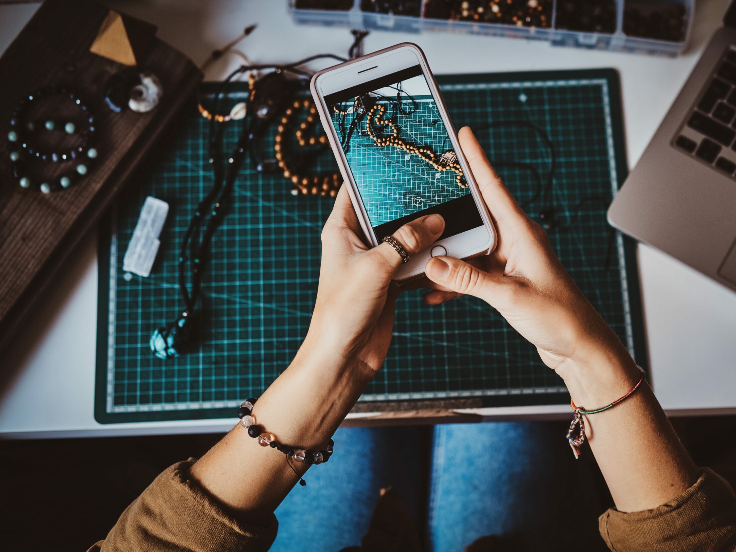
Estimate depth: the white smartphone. 0.379 metres.
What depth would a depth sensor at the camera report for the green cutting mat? 0.446 metres.
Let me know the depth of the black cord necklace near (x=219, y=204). 0.444 metres.
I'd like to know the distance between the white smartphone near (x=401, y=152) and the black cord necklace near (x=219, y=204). 0.163 metres.
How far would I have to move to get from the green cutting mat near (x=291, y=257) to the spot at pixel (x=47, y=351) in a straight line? 0.195 metres.
